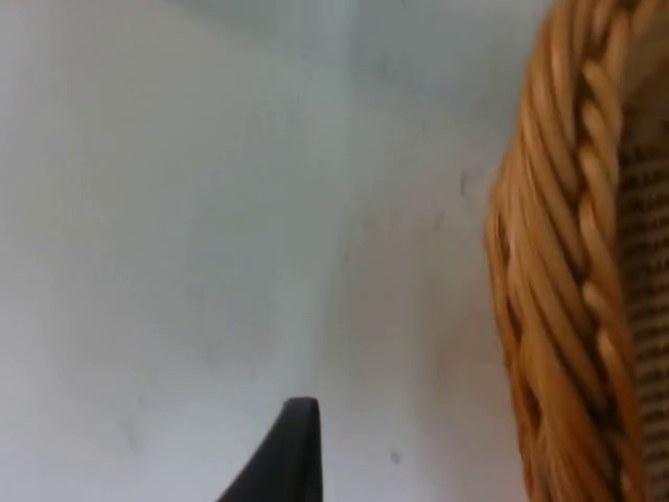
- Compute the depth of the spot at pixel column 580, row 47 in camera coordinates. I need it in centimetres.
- 13 centimetres, roughly.
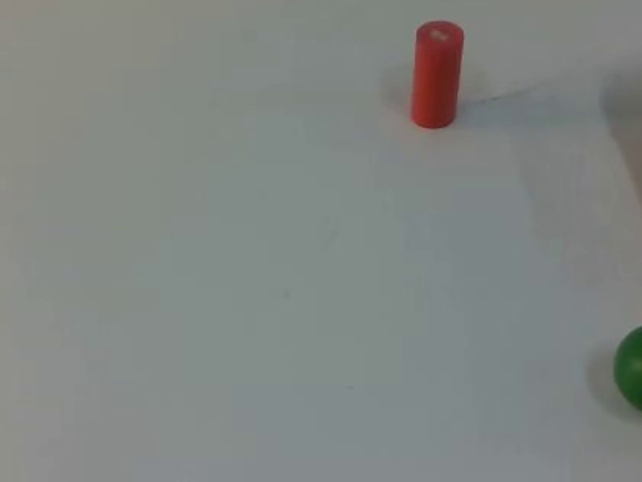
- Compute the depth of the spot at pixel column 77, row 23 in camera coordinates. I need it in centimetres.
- 71 centimetres, roughly.
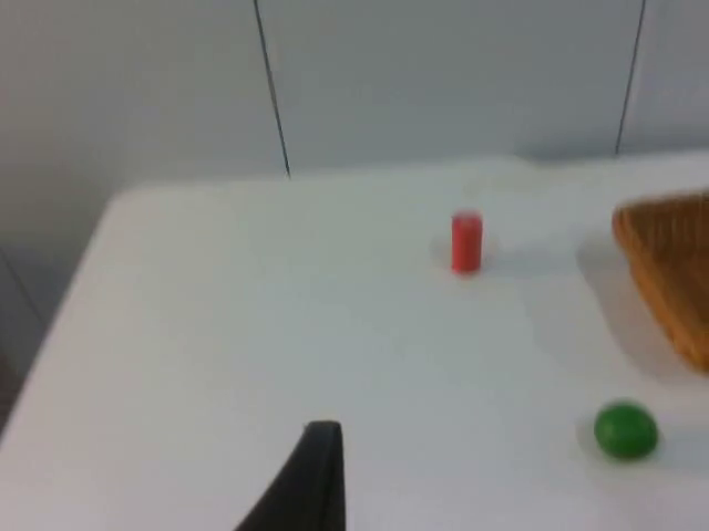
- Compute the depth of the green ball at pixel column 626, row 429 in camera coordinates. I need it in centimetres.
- 47 centimetres, roughly.
